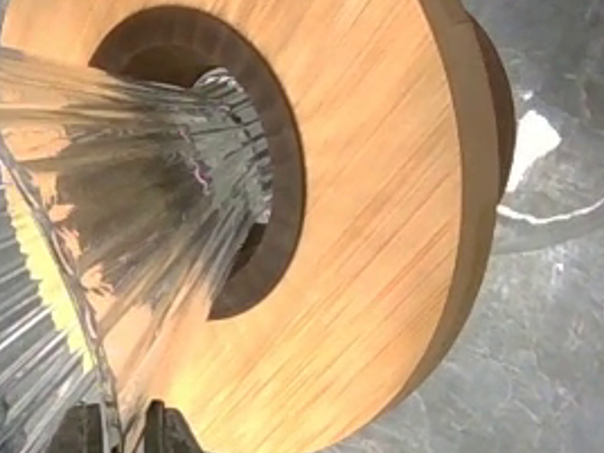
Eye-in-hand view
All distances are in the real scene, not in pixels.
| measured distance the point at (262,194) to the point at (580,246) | 15 centimetres |
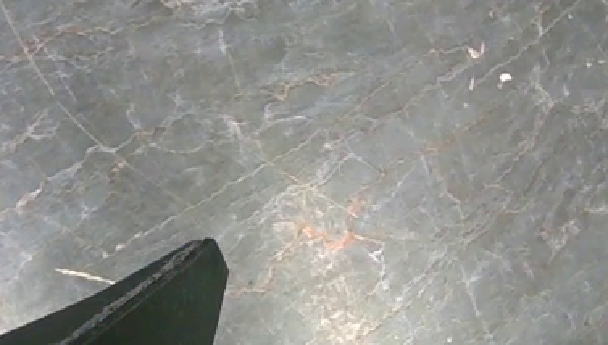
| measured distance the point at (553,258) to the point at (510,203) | 5 centimetres |
